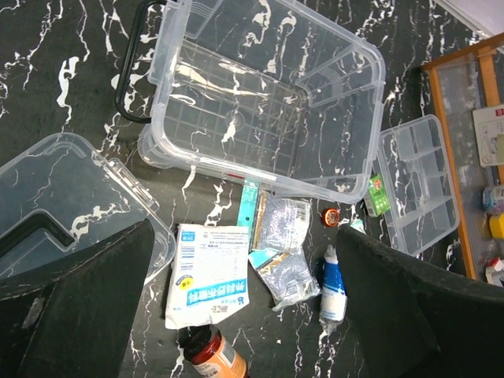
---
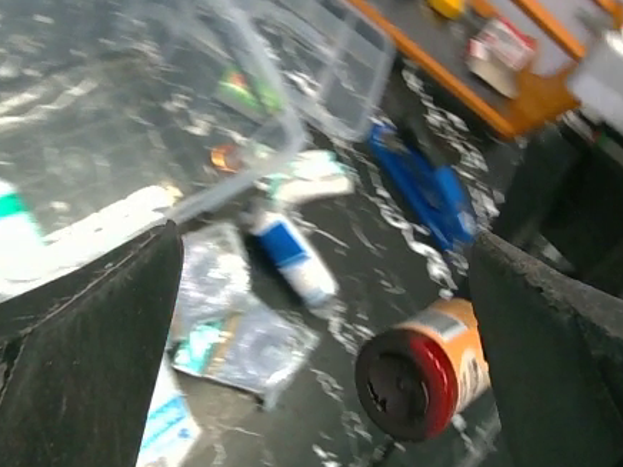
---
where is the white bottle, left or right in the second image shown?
left
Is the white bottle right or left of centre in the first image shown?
right
